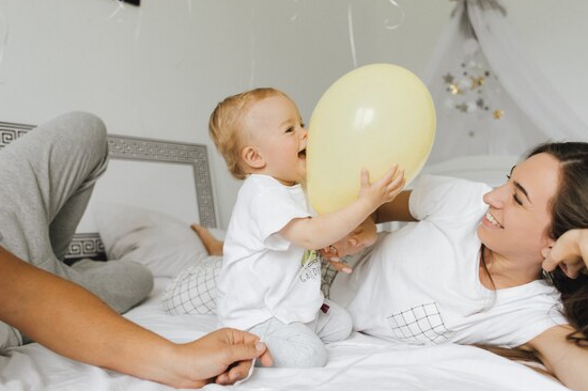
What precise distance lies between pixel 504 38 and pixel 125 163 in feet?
6.31

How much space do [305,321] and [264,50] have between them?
2340mm

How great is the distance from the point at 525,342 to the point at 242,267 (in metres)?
0.59

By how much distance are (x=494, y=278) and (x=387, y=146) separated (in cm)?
44

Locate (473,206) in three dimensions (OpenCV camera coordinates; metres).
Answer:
(0.38, 0.02, 1.18)

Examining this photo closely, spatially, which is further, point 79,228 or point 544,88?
point 544,88

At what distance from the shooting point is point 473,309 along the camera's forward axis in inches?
43.7

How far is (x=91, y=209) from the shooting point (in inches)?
86.3

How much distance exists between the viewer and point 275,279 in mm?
1109

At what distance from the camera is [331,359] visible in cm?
108

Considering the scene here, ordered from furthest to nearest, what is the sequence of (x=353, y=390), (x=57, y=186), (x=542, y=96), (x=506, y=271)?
(x=542, y=96), (x=57, y=186), (x=506, y=271), (x=353, y=390)

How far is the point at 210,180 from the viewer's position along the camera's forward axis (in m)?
2.73

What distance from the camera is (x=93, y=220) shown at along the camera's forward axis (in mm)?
2192

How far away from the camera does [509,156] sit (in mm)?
2885

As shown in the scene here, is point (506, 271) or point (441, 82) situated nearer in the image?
point (506, 271)

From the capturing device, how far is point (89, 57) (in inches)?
92.0

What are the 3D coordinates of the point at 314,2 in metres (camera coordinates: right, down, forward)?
(0.13, -1.25, 3.55)

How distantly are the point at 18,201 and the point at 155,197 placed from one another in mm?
1205

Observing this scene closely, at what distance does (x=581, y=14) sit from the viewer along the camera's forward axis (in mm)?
3122

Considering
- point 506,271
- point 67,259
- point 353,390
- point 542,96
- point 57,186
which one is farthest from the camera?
point 542,96

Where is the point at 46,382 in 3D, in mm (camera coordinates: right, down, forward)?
(-405, 307, 892)

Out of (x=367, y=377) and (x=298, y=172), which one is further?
(x=298, y=172)

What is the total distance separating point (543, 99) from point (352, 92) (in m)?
2.01
